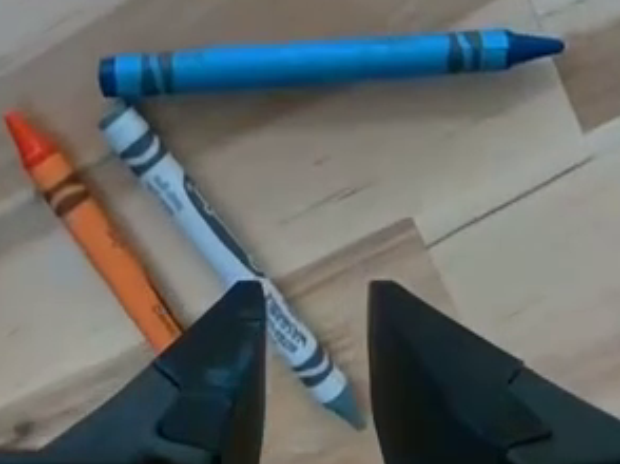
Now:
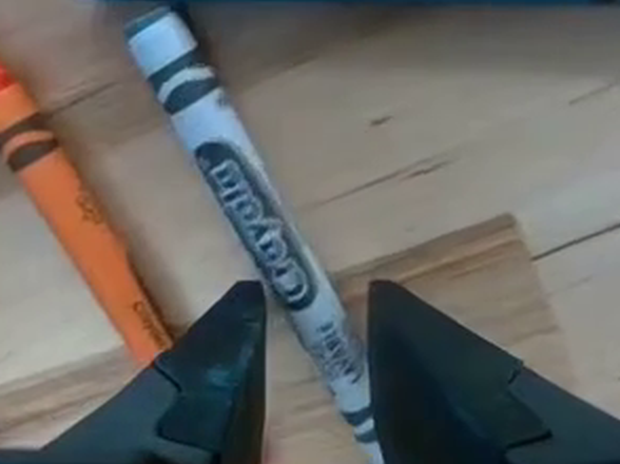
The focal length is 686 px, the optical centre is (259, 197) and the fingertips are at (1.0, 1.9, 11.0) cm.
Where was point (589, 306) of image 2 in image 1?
[467, 276]
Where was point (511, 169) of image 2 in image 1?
[405, 187]
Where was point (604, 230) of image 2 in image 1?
[469, 224]
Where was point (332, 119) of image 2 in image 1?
[286, 163]
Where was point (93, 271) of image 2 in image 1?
[120, 285]
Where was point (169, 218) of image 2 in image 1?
[172, 242]
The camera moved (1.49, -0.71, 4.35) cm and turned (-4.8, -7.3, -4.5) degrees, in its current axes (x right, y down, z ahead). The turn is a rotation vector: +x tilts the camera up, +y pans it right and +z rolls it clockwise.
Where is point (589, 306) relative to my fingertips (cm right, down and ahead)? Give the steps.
In image 1: (467, 276)
Lens distortion: small
Corrected for the turn = (467, 276) rotated by (4.8, 7.3, 4.5) degrees = (560, 241)
Disparity in y = 241 − 306 = -65 px
Pixels from centre = 241 − 197 = 44 px
Depth = (focal length × move down − pixels from centre × move ahead) ÷ disparity = (686 × (-0.71) − 44 × 4.35) ÷ (-65) = (-487.06 − 191.4) ÷ (-65) = -678.46 ÷ (-65) = 10.4 cm
Right of the camera = (x − centre x) × depth ÷ focal length = (589 − 259) × 10.4 ÷ 686 = 5.0 cm
Down from the camera = (y − centre y) × depth ÷ focal length = (306 − 197) × 10.4 ÷ 686 = 1.7 cm
Offset = (right, down, depth) − fingertips = (5.0, 1.7, 10.4) − (1.0, 1.9, 11.0) = (4.0, -0.2, -0.6) cm
Would the fingertips close on that exact spot? maybe
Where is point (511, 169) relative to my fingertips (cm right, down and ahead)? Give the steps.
In image 1: (405, 187)
Lens distortion: small
Corrected for the turn = (405, 187) rotated by (4.8, 7.3, 4.5) degrees = (503, 143)
Disparity in y = 143 − 169 = -26 px
Pixels from centre = 143 − 197 = -54 px
Depth = (focal length × move down − pixels from centre × move ahead) ÷ disparity = (686 × (-0.71) − (-54) × 4.35) ÷ (-26) = (-487.06 − (-234.9)) ÷ (-26) = -252.16 ÷ (-26) = 9.7 cm
Right of the camera = (x − centre x) × depth ÷ focal length = (511 − 259) × 9.7 ÷ 686 = 3.6 cm
Down from the camera = (y − centre y) × depth ÷ focal length = (169 − 197) × 9.7 ÷ 686 = -0.4 cm
Offset = (right, down, depth) − fingertips = (3.6, -0.4, 9.7) − (1.0, 1.9, 11.0) = (2.6, -2.3, -1.3) cm
Would the fingertips close on that exact spot? no
